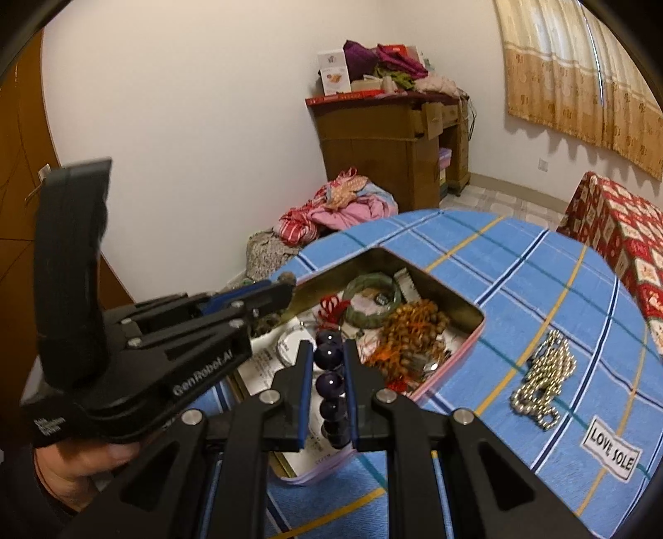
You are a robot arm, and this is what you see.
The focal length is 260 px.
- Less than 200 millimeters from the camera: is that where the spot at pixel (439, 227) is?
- no
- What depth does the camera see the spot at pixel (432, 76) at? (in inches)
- 41 inches
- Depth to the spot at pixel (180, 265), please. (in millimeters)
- 1007 millimeters
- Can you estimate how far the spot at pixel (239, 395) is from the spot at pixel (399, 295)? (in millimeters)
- 180 millimeters
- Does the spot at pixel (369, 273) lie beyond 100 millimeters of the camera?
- yes
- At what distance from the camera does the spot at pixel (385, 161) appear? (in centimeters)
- 111 centimeters
